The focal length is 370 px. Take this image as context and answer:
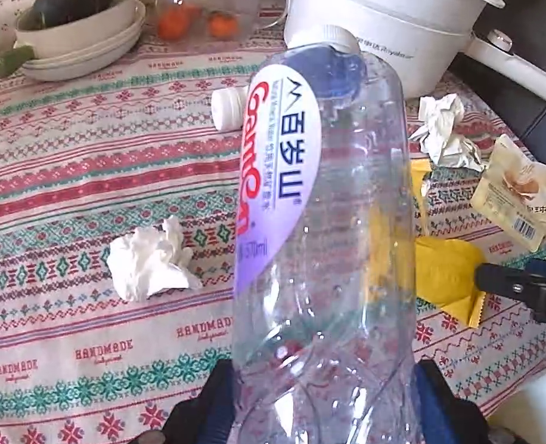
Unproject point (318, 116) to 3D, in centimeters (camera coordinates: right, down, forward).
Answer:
(1.3, -3.2, 10.9)

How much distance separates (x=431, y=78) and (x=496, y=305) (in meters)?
0.27

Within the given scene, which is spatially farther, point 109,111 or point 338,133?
point 109,111

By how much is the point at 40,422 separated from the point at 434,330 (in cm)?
28.7

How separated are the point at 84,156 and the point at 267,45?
0.27 m

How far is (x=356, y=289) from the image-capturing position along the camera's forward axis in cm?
9.6

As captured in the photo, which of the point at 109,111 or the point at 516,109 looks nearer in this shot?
the point at 109,111

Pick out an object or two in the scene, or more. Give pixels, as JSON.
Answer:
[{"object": "clear crumpled plastic water bottle", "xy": [322, 330]}]

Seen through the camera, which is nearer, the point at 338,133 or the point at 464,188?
the point at 338,133

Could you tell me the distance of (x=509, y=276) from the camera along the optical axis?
181 millimetres

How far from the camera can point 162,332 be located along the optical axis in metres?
0.22

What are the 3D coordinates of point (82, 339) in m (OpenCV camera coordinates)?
(-0.127, 0.070, 0.207)

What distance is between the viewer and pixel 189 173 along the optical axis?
300 mm

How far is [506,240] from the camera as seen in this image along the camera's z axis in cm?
31.7

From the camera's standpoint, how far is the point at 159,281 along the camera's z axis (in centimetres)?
20.8

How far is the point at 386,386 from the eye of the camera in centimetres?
8.8

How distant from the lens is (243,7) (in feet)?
1.34

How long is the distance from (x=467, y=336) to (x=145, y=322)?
0.792ft
